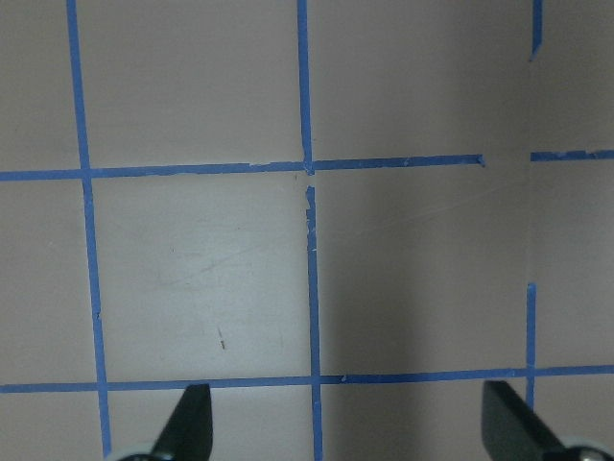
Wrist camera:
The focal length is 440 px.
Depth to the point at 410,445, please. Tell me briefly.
Looks like 20 inches.

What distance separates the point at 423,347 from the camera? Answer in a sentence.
That's 19 inches.

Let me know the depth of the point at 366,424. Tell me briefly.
About 20 inches.

